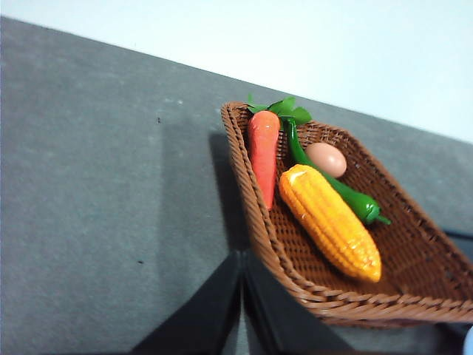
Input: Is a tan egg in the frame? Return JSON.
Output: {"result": true}
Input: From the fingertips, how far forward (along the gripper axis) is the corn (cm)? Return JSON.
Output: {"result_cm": 15.8}
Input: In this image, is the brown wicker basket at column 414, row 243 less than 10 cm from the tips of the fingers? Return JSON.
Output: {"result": false}
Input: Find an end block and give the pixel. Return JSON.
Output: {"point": null}
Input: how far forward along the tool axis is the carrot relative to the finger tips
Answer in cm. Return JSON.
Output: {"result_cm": 24.8}
